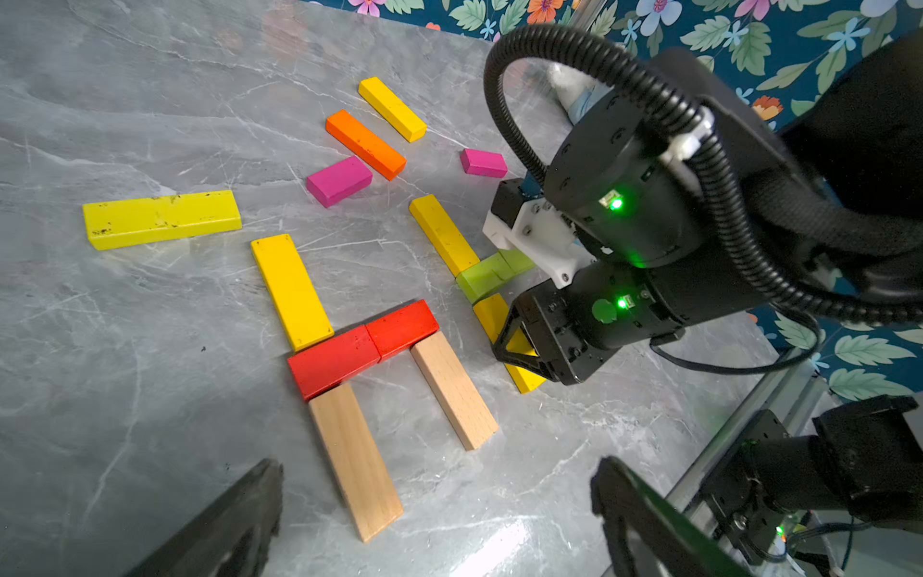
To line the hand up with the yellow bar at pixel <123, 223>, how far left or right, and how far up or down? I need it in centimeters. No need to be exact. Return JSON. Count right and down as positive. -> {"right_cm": -22, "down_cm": -3}
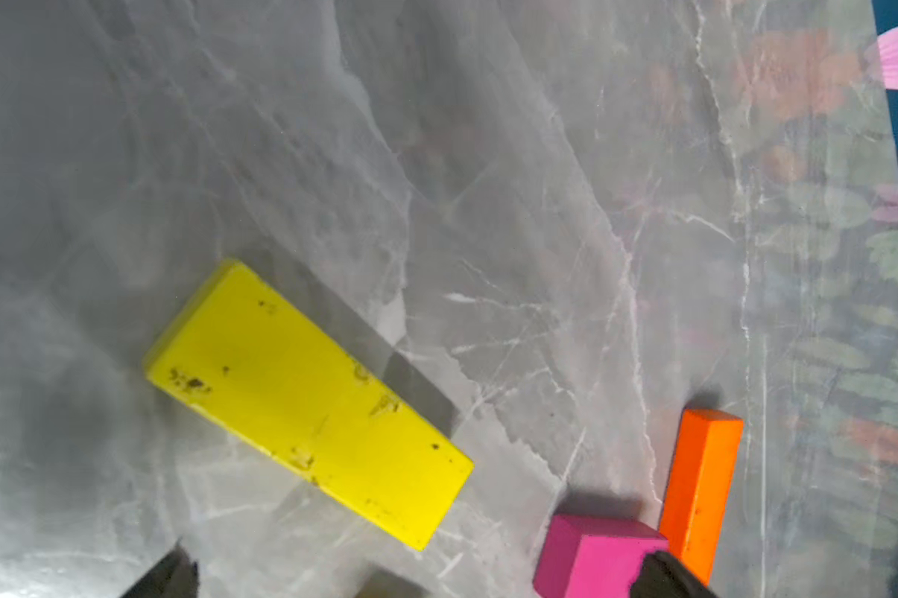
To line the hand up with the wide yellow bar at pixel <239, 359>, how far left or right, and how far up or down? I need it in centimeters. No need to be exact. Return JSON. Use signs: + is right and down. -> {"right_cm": -4, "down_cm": -3}
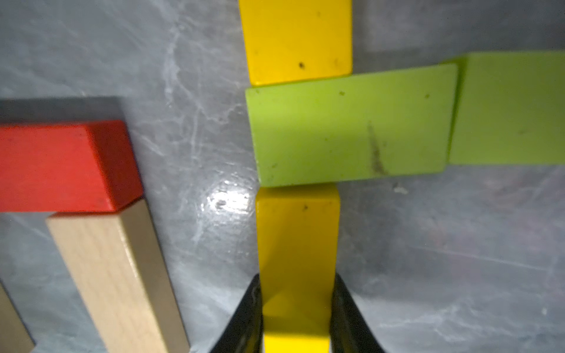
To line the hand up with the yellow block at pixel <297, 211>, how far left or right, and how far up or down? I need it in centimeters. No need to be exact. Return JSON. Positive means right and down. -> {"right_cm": 0, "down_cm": -5}
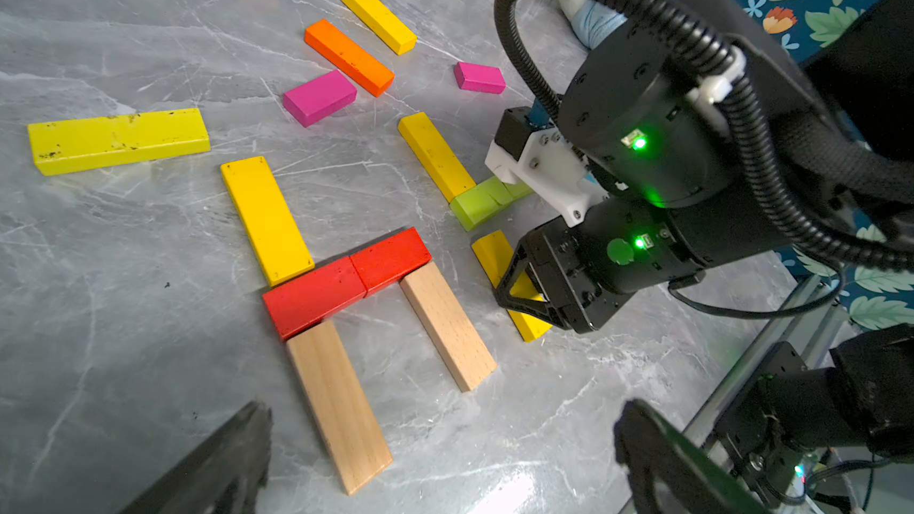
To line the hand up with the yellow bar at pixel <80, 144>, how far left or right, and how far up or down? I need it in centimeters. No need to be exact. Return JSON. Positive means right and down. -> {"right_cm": -23, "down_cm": -2}
